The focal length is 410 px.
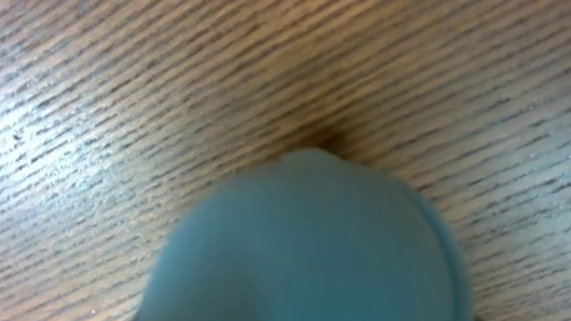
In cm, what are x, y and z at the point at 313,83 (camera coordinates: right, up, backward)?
(0.6, 1.6, -8.5)

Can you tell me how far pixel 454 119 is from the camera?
0.279 feet

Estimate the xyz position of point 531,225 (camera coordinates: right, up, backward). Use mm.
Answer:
(59, -15, -92)

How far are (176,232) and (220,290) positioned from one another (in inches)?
1.06

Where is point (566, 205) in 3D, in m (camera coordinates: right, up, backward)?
(0.065, -0.010, -0.089)

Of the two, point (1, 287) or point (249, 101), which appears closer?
point (249, 101)

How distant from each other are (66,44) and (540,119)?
0.10 m

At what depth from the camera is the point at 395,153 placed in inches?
3.49

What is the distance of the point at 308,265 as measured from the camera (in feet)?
0.24

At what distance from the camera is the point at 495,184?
0.09 metres

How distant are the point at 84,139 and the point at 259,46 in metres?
0.04

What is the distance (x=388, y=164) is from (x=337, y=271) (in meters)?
0.03

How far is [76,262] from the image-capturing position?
105 millimetres

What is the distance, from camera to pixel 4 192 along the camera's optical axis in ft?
0.33

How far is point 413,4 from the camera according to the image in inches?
3.09

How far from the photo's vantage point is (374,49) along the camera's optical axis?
81mm

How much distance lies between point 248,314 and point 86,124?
55mm

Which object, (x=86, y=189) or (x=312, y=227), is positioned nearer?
(x=312, y=227)

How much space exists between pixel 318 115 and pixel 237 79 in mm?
19

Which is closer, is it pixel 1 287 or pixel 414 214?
pixel 414 214

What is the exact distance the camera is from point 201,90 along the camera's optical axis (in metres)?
0.09
